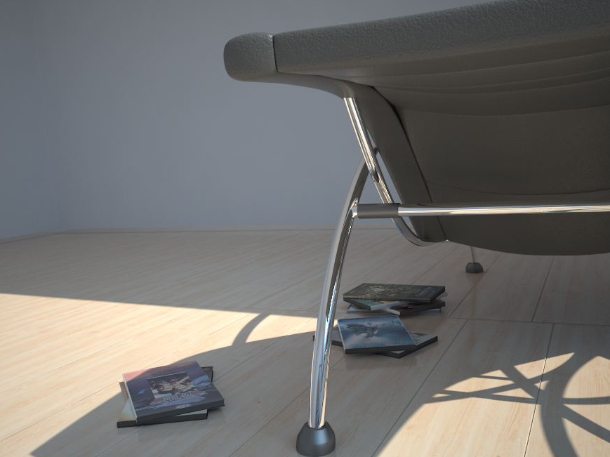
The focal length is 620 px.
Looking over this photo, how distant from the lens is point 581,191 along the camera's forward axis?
53.4 inches

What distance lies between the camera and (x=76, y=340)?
6.63ft

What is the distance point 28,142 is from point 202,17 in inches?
78.8

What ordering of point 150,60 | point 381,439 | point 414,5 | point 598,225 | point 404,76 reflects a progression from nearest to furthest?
point 404,76 → point 381,439 → point 598,225 → point 414,5 → point 150,60

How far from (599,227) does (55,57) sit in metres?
5.28

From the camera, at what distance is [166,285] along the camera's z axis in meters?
2.88

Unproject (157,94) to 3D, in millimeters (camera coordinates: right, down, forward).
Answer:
(-1226, -1114, 5146)

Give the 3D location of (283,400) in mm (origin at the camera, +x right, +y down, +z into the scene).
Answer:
(-49, 389, 1407)

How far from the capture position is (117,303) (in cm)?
255

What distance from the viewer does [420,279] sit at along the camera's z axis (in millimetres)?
2642

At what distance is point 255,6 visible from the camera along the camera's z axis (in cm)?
467

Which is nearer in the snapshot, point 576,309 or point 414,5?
point 576,309

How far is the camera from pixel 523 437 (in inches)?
45.7

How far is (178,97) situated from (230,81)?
508 mm

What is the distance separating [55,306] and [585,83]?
2.25m

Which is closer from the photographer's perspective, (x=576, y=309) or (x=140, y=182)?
(x=576, y=309)

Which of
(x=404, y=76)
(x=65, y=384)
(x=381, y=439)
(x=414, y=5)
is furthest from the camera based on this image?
(x=414, y=5)

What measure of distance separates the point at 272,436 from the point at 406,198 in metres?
0.67

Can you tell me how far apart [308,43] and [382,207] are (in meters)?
0.64

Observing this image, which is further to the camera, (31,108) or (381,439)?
(31,108)

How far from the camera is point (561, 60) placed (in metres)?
0.73

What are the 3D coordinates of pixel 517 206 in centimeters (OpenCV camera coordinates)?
(40, -4, 119)

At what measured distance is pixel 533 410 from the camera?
1.28 meters
